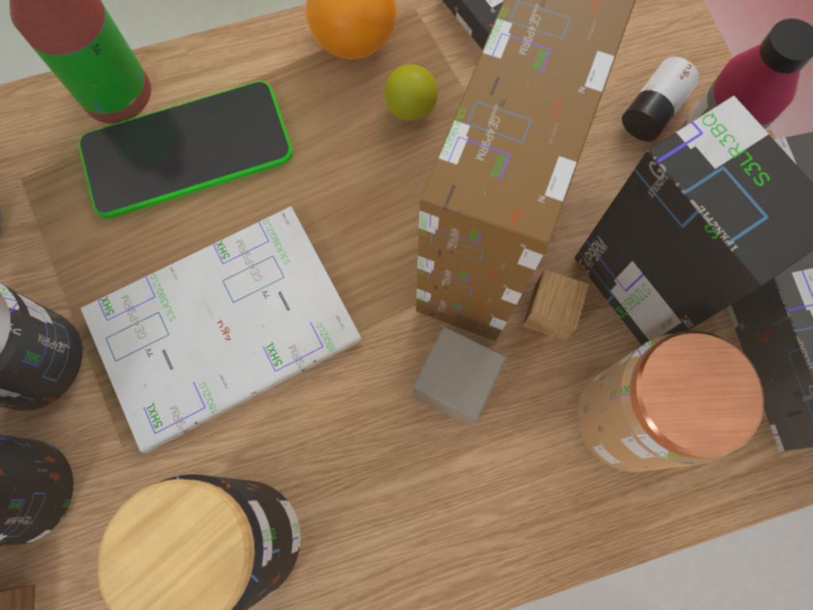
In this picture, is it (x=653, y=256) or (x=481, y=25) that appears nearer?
(x=653, y=256)

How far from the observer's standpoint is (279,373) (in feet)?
1.58

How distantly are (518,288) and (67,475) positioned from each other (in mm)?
333

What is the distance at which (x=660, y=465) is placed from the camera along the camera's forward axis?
1.312 feet

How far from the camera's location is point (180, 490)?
1.084ft

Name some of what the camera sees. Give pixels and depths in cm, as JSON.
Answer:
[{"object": "block", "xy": [458, 376], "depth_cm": 44.5}, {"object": "jar", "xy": [672, 404], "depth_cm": 35.9}]

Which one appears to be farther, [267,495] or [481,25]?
[481,25]

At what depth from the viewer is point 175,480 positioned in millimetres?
333

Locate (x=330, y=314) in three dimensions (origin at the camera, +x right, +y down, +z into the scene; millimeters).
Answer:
(-56, 7, 495)

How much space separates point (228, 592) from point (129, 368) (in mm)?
223

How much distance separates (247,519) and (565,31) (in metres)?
0.29

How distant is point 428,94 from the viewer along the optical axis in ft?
1.70

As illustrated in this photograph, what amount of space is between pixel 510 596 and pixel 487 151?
0.30 metres

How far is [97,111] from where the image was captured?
21.12 inches

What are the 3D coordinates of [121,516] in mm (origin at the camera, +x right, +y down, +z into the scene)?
(-139, 103, 327)

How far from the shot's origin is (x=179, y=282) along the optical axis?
503mm

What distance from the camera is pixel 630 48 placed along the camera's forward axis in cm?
57.1
